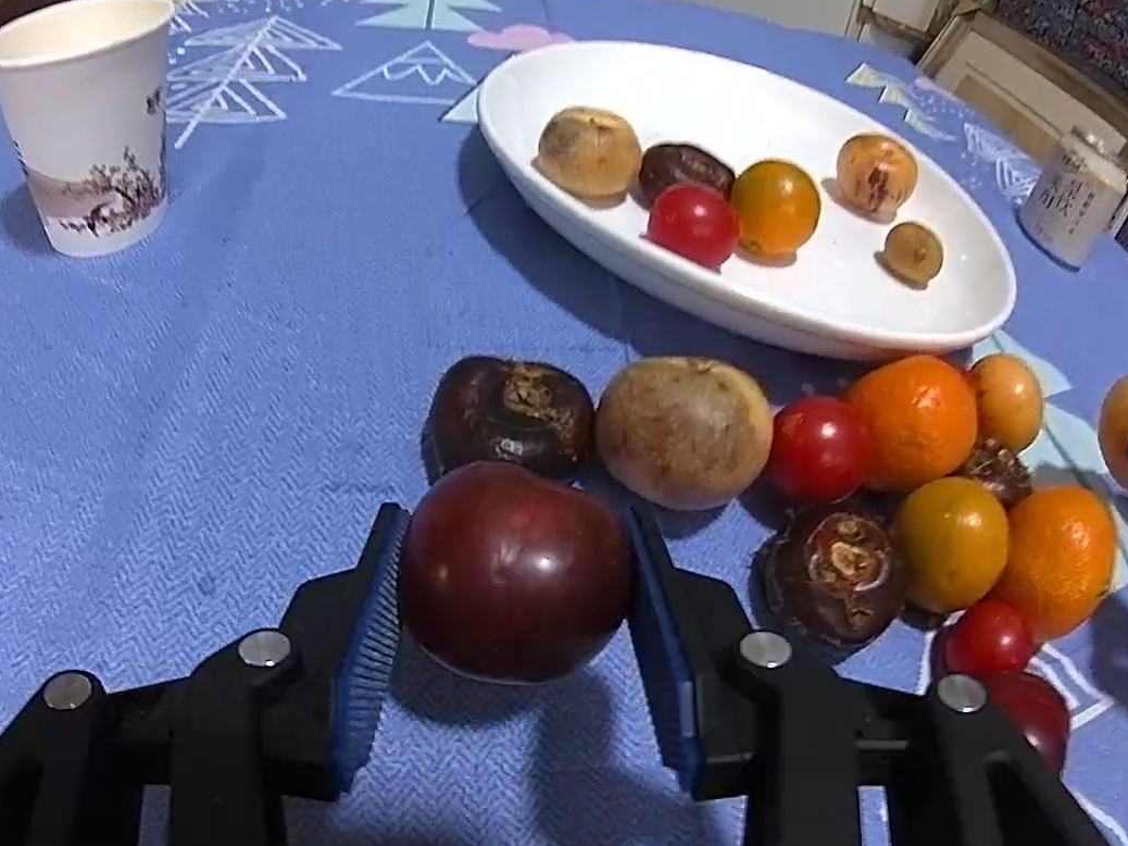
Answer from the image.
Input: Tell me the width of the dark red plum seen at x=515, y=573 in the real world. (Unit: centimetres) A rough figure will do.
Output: 4 cm
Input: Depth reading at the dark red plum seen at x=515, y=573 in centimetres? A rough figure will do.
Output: 10 cm
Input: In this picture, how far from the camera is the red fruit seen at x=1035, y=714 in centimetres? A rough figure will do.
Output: 10 cm
